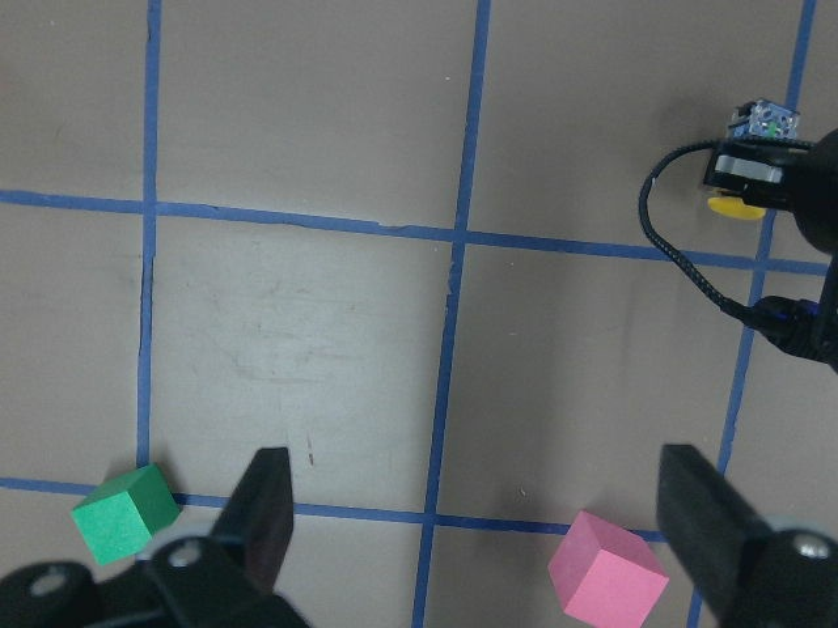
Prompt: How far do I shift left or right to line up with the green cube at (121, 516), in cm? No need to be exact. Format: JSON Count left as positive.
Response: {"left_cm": 25}

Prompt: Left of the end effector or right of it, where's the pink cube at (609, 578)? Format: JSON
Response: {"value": "right"}

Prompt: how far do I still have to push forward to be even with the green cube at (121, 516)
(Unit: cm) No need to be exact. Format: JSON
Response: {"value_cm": 26}

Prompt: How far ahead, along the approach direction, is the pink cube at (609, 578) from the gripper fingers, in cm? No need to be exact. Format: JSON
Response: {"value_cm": 27}

